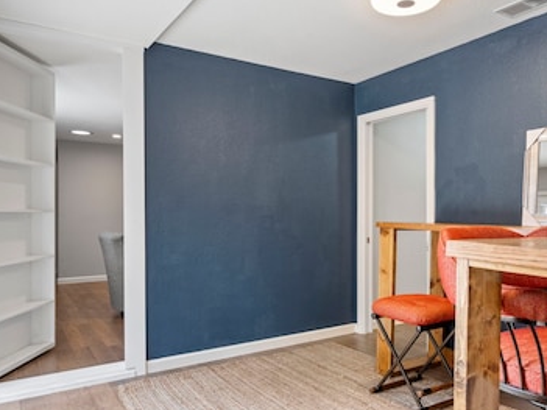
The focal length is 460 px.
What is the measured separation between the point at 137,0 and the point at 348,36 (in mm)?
1407

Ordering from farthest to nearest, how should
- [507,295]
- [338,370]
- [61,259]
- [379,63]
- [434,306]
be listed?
[61,259], [379,63], [338,370], [434,306], [507,295]

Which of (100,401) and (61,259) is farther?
(61,259)

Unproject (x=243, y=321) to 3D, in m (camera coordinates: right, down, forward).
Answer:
(-0.22, 0.94, 3.73)

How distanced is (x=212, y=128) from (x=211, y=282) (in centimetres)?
119

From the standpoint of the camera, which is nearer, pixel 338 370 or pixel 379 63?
pixel 338 370

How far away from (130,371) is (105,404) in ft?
1.49

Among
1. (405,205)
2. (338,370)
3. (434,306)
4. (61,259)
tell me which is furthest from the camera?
(61,259)

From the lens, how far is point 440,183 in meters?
3.51

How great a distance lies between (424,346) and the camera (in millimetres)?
3735

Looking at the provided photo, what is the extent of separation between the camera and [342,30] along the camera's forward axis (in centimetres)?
316

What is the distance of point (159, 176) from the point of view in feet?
11.3

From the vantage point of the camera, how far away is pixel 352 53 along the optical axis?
11.8 feet

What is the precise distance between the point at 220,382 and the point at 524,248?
263 cm

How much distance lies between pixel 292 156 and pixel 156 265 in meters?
1.45

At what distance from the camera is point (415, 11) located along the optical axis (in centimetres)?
258

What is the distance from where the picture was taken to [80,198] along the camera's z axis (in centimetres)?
786

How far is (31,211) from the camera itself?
3.67 metres

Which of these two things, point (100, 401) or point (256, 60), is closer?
point (100, 401)

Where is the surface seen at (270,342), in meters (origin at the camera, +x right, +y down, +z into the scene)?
(-0.01, 1.13, 3.81)

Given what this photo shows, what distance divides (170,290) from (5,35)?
2.00m

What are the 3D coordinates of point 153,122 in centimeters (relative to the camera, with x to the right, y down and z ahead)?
(-84, -59, 344)

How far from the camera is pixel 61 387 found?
3.06m
